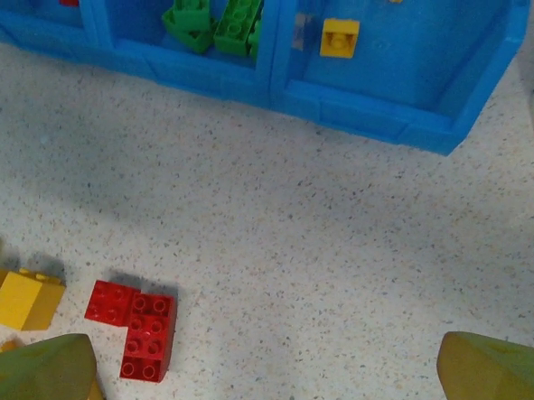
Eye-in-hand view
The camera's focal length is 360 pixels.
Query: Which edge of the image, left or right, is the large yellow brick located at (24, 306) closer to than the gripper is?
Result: Left.
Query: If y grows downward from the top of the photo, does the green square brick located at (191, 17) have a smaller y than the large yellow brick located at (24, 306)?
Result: Yes.
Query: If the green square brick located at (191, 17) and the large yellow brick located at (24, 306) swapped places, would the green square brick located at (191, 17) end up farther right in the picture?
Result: No.
